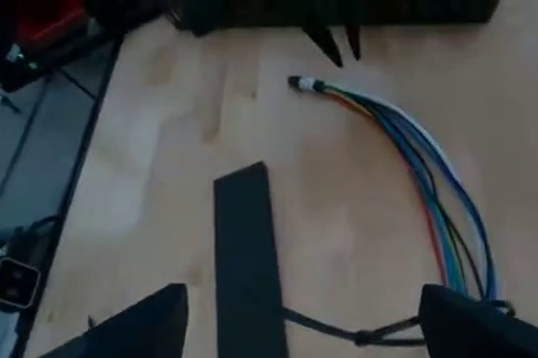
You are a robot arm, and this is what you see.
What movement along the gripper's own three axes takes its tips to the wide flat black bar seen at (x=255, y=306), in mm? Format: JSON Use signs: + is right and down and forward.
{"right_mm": -18, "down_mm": 103, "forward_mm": 172}
